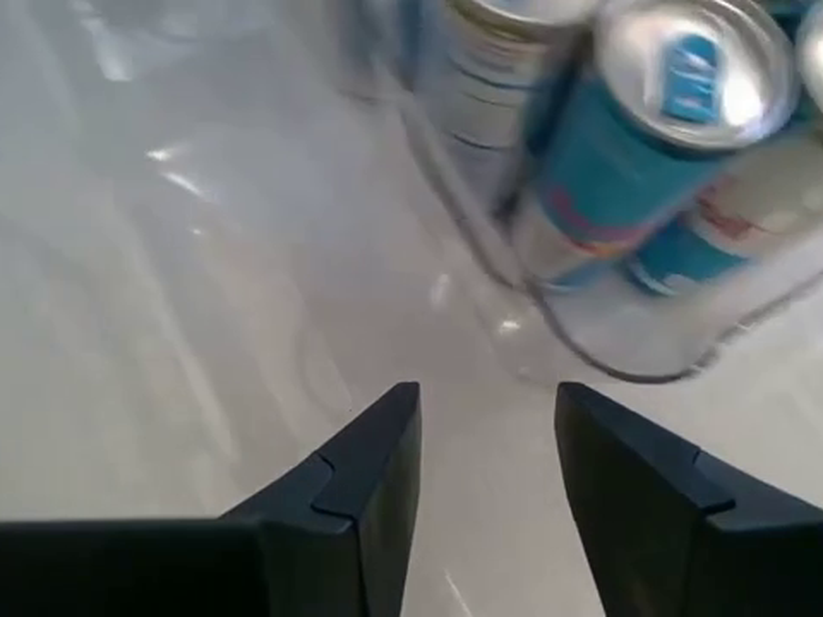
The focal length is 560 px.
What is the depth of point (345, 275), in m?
0.266
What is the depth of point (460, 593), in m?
0.234
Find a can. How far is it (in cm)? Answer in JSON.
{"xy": [686, 91], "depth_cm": 14.9}
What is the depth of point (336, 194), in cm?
27.6
